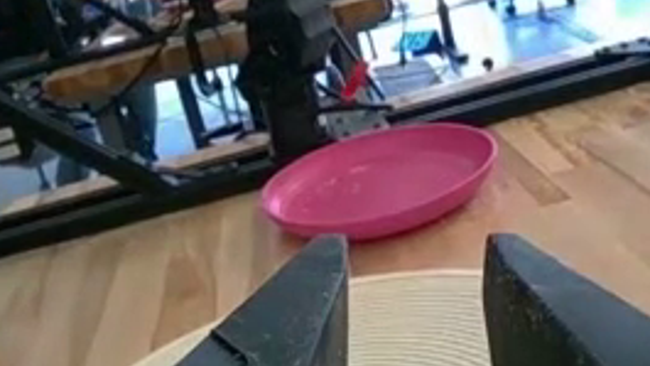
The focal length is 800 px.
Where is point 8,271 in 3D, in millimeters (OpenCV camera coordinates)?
(-284, 79, 729)

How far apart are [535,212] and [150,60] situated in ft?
4.568

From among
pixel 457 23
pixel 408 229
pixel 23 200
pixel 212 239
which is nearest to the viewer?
pixel 408 229

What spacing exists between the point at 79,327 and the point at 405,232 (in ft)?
0.807

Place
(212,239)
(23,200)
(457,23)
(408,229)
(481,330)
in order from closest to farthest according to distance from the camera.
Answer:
(481,330) → (408,229) → (212,239) → (23,200) → (457,23)

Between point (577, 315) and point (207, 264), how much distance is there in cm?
56.7

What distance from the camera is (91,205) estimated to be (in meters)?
0.790

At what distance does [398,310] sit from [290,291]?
0.409m

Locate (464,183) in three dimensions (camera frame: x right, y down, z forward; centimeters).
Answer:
(10.3, 0.0, 58.0)

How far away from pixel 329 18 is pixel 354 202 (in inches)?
7.58

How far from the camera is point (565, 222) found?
21.27 inches

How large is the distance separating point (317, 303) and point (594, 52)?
2.641 feet

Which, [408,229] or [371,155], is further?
[371,155]

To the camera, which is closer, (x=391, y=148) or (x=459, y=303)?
(x=459, y=303)

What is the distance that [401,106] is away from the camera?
0.797m

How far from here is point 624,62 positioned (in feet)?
2.583

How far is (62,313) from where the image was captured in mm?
613

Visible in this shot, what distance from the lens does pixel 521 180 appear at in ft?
2.048

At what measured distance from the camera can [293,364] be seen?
0.069 metres

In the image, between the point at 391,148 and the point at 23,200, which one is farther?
the point at 23,200

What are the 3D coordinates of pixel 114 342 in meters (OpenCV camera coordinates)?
(-0.142, 0.107, 0.549)

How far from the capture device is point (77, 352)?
54.7cm

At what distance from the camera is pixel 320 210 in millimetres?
660
